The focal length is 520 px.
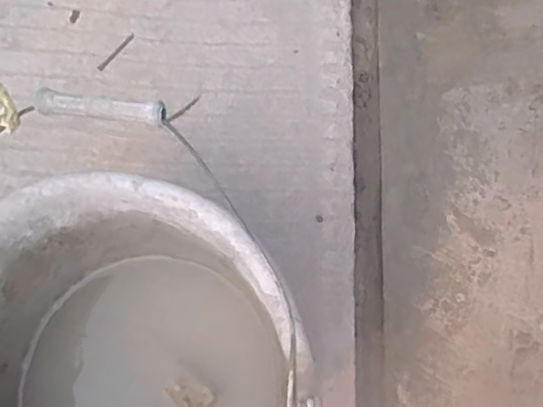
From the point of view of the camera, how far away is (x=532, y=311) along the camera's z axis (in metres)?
0.46

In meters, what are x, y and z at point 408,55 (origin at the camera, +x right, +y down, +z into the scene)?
(0.142, -0.152, 0.535)

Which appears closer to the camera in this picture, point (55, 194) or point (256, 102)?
point (55, 194)

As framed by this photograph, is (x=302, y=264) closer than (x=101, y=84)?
Yes

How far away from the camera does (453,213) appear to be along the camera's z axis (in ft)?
1.61

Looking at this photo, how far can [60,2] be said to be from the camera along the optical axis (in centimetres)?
59.2

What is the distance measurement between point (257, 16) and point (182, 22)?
0.256ft

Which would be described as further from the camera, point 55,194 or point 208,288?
point 208,288

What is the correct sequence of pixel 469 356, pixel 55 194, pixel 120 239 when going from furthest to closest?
pixel 469 356
pixel 120 239
pixel 55 194

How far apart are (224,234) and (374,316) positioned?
0.25 m

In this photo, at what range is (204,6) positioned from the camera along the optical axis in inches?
22.60

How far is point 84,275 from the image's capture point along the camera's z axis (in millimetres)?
439

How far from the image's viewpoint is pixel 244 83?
1.820 feet

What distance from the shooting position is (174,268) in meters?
0.44

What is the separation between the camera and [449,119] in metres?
0.51

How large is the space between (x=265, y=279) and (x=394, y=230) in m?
0.22

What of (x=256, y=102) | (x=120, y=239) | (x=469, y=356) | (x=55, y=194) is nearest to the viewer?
(x=55, y=194)

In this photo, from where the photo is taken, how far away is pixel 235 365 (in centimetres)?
42.2

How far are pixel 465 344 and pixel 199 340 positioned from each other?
0.782 feet

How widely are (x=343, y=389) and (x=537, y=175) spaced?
0.906 ft

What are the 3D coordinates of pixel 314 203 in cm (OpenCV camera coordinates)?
(4.4, 0.0, 52.2)

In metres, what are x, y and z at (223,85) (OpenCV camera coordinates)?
(-0.048, -0.121, 0.557)

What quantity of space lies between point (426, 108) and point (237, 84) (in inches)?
7.72
